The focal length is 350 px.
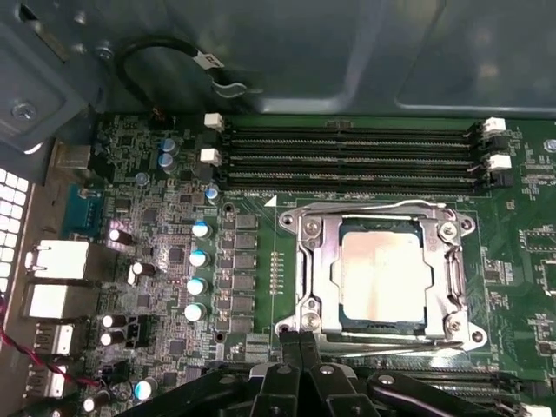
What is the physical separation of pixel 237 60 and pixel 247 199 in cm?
7.0

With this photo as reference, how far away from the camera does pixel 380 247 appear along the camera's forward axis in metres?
0.171

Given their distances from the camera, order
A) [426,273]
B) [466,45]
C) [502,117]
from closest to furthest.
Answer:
[466,45] → [426,273] → [502,117]

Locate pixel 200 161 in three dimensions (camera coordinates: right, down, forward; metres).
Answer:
(-0.042, -0.028, 0.190)

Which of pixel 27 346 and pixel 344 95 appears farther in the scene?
pixel 344 95

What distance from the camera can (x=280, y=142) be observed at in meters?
0.193

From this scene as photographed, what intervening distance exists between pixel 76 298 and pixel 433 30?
0.635 ft

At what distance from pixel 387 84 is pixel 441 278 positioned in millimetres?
100

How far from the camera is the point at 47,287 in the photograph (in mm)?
150

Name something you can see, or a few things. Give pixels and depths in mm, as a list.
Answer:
- bare green motherboard (174, 251): 181 mm

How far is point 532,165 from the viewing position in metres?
0.188

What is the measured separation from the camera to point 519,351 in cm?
16.5

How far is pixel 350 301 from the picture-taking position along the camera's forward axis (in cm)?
16.6

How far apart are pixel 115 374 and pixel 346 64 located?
7.06 inches

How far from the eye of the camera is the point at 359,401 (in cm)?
8.9

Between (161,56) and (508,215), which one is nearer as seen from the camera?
(161,56)

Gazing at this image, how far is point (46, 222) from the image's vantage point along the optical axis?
6.41 inches

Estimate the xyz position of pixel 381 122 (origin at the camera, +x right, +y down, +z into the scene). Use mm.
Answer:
(60, -51, 195)
